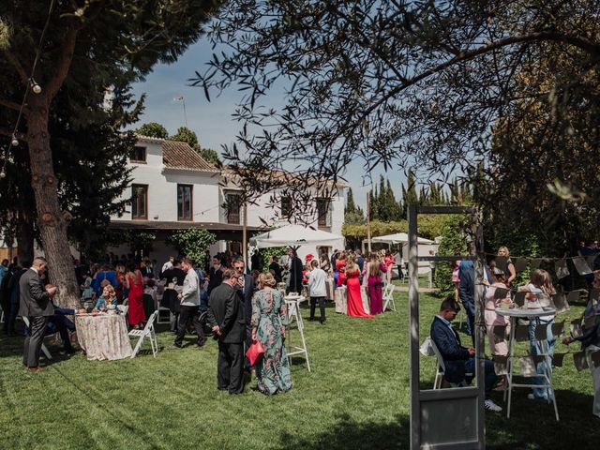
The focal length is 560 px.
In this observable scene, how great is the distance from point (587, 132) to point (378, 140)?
57.9 inches

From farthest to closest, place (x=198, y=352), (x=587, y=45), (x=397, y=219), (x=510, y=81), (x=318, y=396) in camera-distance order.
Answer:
(x=397, y=219) → (x=198, y=352) → (x=318, y=396) → (x=510, y=81) → (x=587, y=45)

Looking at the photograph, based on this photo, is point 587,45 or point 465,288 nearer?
point 587,45

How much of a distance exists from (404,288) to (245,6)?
23.5 metres

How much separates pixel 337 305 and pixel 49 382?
10.2 m

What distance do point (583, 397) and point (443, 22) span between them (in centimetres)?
631

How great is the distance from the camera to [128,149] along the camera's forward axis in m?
22.5

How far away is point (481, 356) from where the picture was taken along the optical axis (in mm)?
5098

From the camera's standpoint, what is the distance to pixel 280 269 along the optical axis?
19312mm

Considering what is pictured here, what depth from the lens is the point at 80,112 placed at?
1504 cm

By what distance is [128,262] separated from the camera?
2350cm

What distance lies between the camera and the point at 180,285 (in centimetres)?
1516

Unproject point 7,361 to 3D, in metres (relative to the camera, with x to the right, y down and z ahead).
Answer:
(-5.58, 2.61, 10.77)

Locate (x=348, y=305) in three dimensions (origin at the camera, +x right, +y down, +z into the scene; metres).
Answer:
(1.44, 2.39, 16.81)

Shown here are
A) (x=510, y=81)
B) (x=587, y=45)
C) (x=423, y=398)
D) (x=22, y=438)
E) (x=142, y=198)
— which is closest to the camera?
(x=587, y=45)

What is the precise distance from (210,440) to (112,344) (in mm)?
5377

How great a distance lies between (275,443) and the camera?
5.91 metres

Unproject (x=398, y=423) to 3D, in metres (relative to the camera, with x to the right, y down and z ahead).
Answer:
(1.15, 2.30, 6.53)

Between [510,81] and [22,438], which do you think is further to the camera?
[22,438]

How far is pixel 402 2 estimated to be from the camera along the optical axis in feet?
9.39

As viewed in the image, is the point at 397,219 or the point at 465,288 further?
the point at 397,219

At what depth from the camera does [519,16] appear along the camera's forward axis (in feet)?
14.0

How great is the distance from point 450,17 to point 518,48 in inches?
60.1
